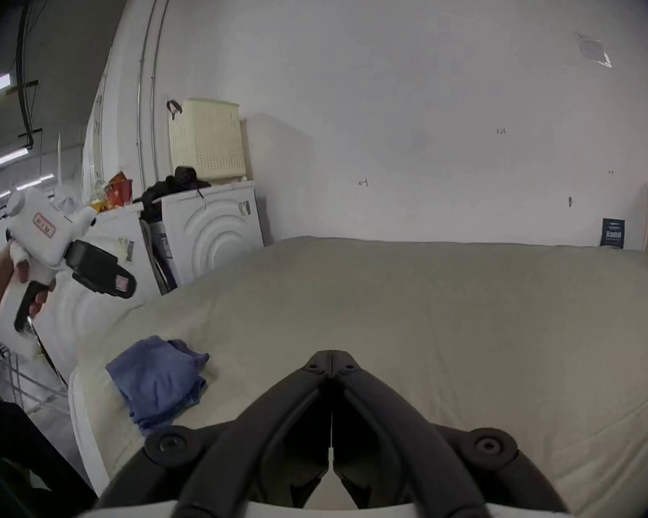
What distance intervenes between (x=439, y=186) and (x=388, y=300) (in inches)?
25.01

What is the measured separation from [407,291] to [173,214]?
0.891 meters

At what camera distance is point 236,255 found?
1115 millimetres

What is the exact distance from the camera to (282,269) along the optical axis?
79.1cm

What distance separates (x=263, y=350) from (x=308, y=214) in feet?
3.061

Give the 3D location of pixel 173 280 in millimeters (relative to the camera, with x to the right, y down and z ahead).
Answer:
(-653, 98, 857)

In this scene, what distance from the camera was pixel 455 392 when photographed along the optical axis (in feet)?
0.775

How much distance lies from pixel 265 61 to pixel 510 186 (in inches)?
57.87

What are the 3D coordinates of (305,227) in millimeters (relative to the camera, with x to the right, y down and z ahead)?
(-101, -174, 1263)

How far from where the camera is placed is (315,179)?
1.139m

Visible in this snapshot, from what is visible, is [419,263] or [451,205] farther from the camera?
[451,205]

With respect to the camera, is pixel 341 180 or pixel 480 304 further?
pixel 341 180

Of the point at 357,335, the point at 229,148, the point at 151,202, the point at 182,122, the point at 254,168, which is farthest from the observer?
the point at 254,168

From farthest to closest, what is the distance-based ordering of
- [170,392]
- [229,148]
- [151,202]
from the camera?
[229,148] → [151,202] → [170,392]

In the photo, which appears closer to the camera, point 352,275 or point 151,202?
point 352,275

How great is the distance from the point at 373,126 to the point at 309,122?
1.139ft

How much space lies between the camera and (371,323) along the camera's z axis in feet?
1.402

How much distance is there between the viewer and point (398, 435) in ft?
0.163

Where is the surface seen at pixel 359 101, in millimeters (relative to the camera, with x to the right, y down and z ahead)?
(155, -727, 887)

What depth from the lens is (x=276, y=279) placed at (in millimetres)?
706

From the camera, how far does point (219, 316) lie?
20.62 inches

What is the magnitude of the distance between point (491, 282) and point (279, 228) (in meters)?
1.152

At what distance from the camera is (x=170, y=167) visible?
56.98 inches
